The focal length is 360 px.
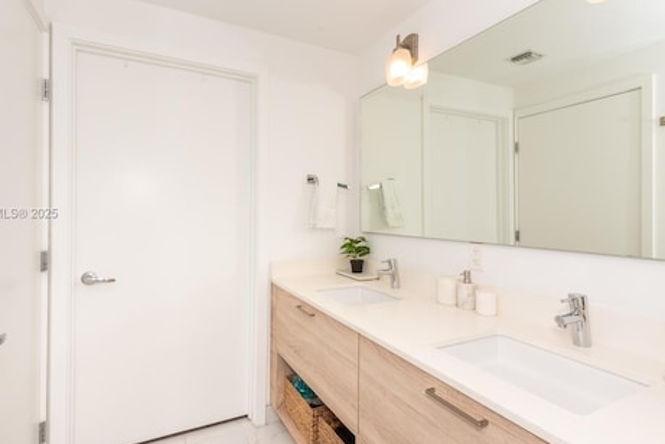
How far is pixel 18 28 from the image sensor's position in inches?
51.4

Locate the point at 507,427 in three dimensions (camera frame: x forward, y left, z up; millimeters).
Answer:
(755, -360, -422)

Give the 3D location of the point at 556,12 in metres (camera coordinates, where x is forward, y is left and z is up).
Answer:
(1.24, -0.78, 0.73)

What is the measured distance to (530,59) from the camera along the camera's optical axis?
1331 millimetres

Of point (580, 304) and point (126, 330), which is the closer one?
point (580, 304)

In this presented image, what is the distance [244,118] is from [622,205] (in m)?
1.82

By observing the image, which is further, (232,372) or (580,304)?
(232,372)

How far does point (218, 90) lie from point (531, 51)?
61.7 inches

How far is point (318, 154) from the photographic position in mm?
2271

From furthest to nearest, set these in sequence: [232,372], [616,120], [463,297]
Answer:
[232,372] → [463,297] → [616,120]

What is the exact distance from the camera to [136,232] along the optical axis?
1.90 metres

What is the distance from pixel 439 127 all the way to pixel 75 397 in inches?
87.0

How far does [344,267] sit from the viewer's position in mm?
2362

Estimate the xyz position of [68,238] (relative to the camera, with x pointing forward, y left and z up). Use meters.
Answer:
(1.68, 1.21, -0.07)

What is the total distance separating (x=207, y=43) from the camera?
196 cm

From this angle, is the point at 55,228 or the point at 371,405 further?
the point at 55,228

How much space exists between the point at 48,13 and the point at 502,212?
7.16 ft

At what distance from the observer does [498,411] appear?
2.50ft

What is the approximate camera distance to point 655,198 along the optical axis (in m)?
1.01

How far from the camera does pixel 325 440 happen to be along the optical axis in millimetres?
1613

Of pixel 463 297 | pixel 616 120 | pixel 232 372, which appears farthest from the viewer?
pixel 232 372

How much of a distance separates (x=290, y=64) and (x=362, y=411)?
1.89m

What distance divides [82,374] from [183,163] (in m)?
1.15
